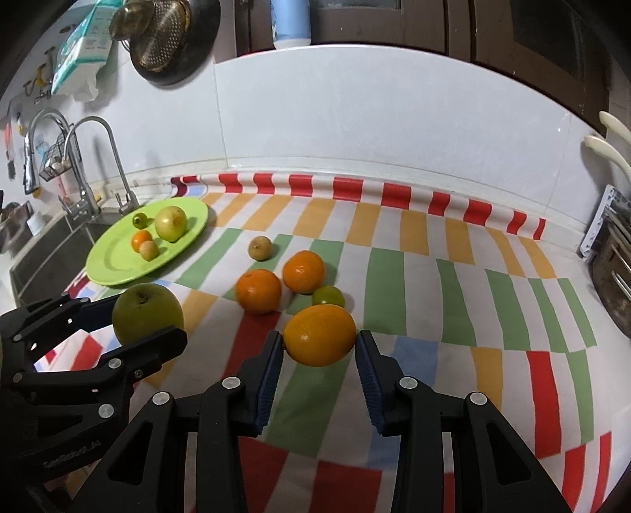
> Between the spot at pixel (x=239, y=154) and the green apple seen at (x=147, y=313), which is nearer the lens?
The green apple seen at (x=147, y=313)
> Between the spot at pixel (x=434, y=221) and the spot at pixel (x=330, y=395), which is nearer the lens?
The spot at pixel (x=330, y=395)
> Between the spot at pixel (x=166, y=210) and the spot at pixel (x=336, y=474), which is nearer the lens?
The spot at pixel (x=336, y=474)
